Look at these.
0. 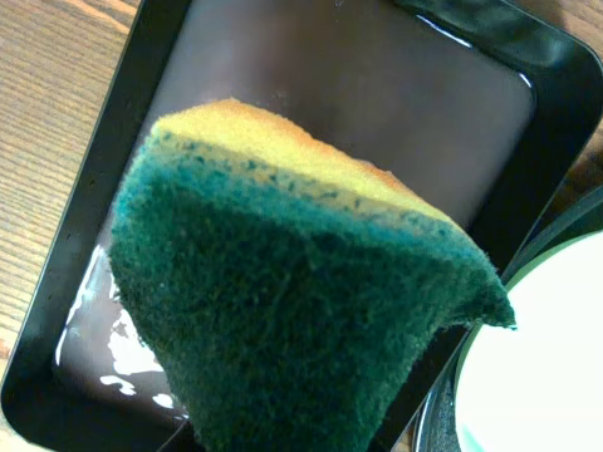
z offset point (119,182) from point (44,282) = 3.0 cm.
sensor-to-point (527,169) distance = 20.6 cm.
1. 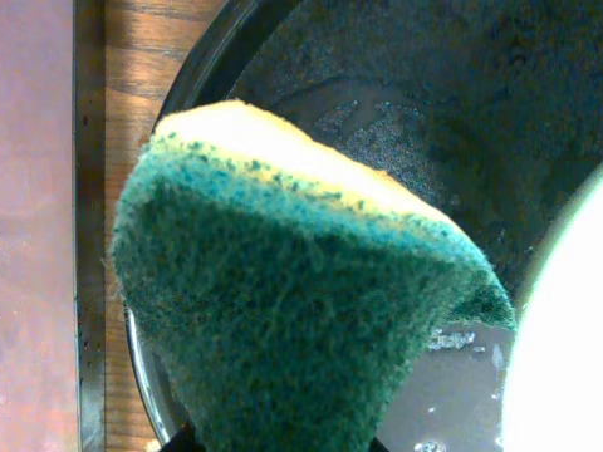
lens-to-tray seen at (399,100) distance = 16.8 cm.
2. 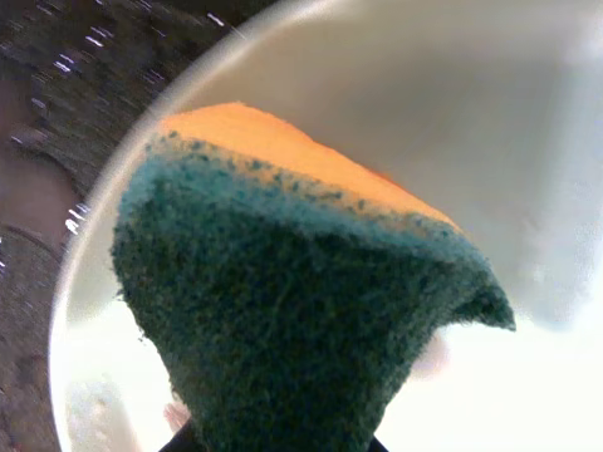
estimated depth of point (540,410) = 9.6 cm.
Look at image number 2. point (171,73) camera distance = 8.4 cm.
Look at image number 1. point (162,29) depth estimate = 15.8 cm.
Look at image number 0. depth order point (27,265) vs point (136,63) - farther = Point (27,265).
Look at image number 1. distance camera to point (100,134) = 15.9 cm.
